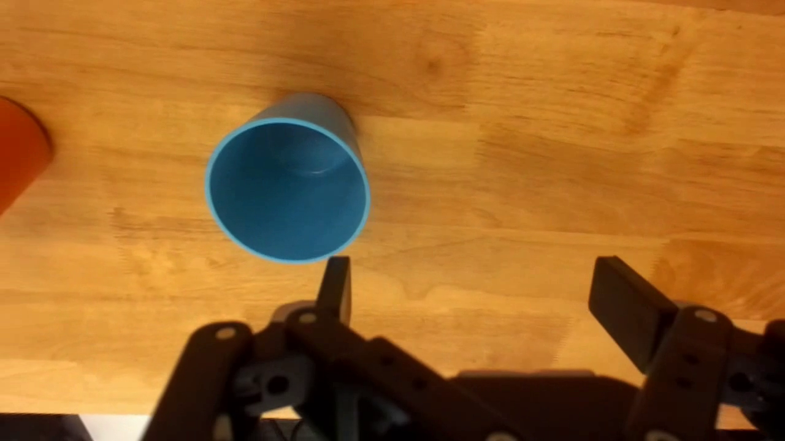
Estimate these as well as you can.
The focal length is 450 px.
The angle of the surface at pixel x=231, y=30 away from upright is 90°.
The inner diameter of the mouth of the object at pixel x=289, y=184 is 7.0 cm.
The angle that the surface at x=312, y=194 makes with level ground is 86°.
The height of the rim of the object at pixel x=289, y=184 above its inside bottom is 8.7 cm.
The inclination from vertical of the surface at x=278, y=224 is 2°.
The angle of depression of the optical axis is 59°.
